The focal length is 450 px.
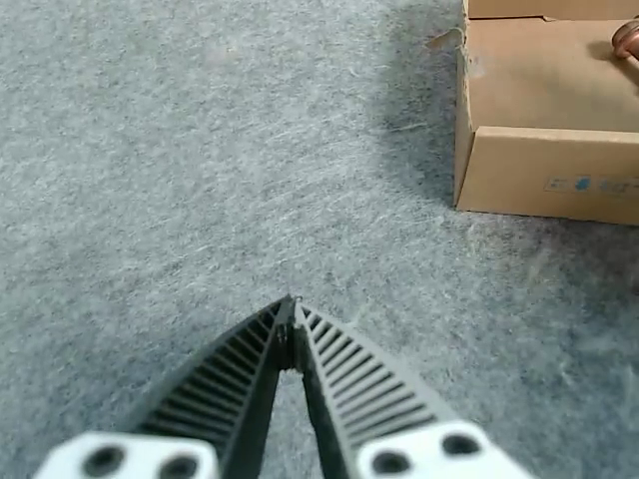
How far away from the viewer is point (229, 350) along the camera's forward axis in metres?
0.105

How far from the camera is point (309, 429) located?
6.63 inches

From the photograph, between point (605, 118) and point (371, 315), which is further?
point (605, 118)

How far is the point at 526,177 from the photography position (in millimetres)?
182

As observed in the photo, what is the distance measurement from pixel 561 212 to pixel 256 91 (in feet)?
0.595

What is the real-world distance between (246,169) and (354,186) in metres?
0.060

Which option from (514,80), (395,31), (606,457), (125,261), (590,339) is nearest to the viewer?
(606,457)

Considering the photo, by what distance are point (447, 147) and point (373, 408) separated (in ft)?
0.572

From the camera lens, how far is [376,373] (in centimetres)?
9.6

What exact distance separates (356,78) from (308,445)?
0.202 metres

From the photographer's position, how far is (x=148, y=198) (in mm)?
240

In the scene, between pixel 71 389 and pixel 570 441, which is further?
pixel 71 389

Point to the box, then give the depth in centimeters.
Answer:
(544, 150), 16.8 centimeters

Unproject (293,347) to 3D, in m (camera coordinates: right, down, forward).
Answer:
(-0.007, 0.029, 0.123)

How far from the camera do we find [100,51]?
320 millimetres

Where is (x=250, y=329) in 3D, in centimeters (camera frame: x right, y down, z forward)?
(-1.8, 2.3, 11.4)

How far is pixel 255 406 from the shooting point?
0.097 metres

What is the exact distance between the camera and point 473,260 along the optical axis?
0.195 meters
